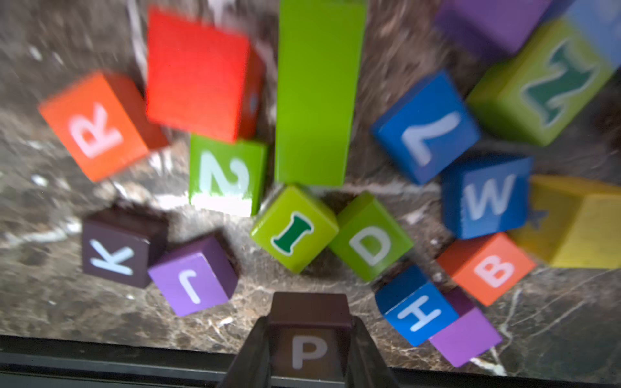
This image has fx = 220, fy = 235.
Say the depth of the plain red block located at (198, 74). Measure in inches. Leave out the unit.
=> 2.6
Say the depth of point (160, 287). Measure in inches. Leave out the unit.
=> 4.2
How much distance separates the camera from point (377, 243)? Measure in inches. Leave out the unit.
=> 3.9
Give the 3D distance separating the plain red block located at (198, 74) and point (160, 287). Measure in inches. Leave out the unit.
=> 3.7
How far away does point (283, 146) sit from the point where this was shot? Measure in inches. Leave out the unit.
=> 3.3
